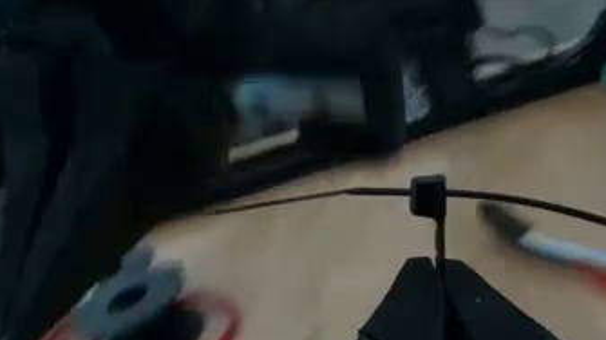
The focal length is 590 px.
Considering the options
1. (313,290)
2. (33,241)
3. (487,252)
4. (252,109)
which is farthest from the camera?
(313,290)

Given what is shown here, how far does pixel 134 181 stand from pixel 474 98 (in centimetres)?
42.1

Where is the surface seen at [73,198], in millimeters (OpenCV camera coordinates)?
(-63, 8, 173)

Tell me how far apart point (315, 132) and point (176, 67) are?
5.0 centimetres

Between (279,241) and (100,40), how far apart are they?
0.905 feet

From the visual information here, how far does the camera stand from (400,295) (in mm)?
86

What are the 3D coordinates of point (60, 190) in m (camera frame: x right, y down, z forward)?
(-0.067, 0.006, 0.176)

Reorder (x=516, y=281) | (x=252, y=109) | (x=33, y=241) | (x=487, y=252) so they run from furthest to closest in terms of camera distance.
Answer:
(x=487, y=252) → (x=516, y=281) → (x=252, y=109) → (x=33, y=241)

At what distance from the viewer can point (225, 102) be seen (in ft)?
0.641

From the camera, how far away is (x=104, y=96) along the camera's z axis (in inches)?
7.28

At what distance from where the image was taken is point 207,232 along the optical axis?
1.706 feet

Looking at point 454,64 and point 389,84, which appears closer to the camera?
point 389,84

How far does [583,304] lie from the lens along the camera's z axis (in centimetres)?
25.6

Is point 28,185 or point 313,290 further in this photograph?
point 313,290

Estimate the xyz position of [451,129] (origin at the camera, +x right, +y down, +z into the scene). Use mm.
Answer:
(141, -39, 541)

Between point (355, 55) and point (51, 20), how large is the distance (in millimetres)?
97

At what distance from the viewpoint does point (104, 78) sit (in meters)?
0.187

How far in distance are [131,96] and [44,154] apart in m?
0.029

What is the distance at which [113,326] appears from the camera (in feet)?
1.116

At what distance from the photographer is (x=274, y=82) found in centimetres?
19.2

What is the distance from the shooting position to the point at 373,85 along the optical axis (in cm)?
18.2

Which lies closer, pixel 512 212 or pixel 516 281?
pixel 516 281

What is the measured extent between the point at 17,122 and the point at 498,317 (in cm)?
15.9
